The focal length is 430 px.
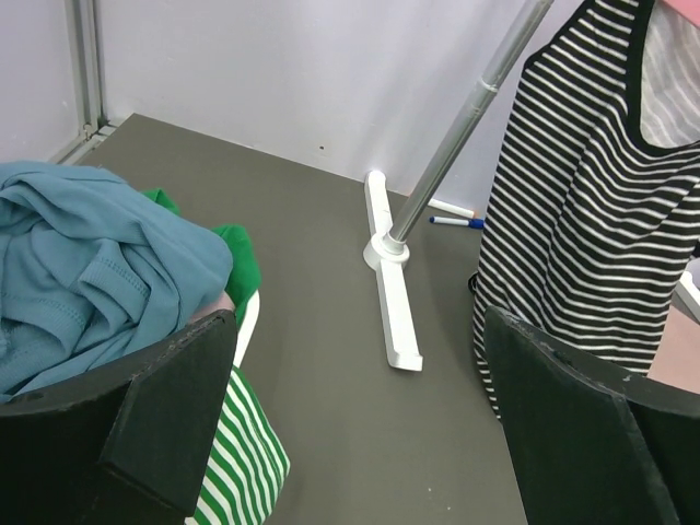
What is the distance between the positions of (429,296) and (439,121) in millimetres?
273

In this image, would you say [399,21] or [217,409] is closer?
[217,409]

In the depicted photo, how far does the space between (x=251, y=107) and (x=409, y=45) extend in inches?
9.77

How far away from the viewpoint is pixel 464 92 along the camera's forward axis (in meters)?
0.614

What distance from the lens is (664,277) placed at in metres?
0.366

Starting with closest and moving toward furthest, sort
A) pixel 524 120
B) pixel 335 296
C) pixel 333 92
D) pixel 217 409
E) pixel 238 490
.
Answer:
pixel 217 409, pixel 238 490, pixel 524 120, pixel 335 296, pixel 333 92

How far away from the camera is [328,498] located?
0.342m

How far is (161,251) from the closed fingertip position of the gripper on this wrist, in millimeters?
179

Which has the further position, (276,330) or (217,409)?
(276,330)

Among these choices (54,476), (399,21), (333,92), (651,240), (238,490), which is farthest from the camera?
(333,92)

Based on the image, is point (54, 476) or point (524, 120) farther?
point (524, 120)

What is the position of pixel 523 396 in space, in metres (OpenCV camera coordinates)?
(0.044, 0.035, 0.112)

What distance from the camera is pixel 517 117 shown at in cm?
43.1

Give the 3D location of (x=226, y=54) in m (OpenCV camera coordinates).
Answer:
(-0.179, -0.292, 0.591)

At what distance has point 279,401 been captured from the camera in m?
0.389

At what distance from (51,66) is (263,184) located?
0.296 metres

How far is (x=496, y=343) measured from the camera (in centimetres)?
13.5

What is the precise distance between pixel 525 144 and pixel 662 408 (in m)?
0.404

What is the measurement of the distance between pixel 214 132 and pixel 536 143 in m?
0.482

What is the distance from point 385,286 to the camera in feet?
1.705

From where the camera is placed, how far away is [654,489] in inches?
2.50

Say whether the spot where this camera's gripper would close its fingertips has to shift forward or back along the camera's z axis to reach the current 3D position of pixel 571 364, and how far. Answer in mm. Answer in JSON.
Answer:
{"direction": "back", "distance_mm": 57}

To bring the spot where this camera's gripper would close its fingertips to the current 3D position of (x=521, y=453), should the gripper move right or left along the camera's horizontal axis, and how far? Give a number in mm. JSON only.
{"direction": "right", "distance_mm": 44}

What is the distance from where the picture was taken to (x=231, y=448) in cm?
24.9

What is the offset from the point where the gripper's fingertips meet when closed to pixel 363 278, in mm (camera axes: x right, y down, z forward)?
(9, 0, 397)

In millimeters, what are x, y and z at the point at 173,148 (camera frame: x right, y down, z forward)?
(-266, -168, 620)

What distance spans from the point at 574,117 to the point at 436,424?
320 millimetres
